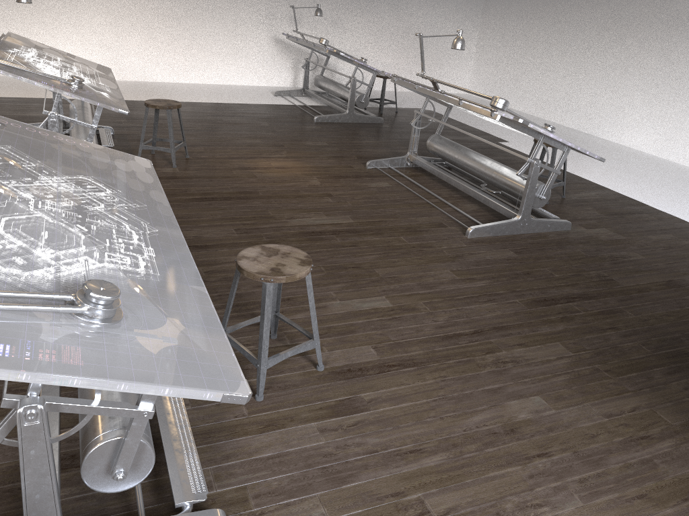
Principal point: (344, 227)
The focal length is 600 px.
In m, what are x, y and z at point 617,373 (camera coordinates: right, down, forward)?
(1.31, 0.71, 2.86)

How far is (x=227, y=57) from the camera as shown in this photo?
939 cm

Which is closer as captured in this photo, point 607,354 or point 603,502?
point 603,502

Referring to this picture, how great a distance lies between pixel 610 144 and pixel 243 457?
7.57 m

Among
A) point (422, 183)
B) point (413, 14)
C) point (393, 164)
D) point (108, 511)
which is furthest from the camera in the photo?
point (413, 14)

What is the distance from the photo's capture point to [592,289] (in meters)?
3.73

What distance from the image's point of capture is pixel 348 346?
2841 mm

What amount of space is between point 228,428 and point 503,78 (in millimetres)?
9432

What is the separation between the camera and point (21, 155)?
7.94 ft

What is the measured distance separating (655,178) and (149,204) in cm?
597

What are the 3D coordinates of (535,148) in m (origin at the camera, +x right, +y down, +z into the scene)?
(1.40, -0.57, 4.37)

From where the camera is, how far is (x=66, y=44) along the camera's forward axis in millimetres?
8446

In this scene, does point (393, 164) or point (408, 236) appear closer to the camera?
point (408, 236)

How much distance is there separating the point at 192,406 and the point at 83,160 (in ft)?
4.00

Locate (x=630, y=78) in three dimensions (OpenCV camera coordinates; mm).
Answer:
(3872, -2009, 8078)

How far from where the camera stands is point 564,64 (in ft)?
29.9

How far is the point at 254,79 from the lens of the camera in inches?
382

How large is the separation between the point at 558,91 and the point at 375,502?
855 cm

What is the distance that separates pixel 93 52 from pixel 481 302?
24.4 feet

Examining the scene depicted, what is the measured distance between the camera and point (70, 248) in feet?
5.94

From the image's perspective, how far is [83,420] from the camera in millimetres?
1547

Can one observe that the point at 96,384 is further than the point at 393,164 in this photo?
No

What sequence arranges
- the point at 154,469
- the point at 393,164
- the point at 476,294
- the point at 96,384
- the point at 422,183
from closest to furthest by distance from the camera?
the point at 96,384 < the point at 154,469 < the point at 476,294 < the point at 422,183 < the point at 393,164
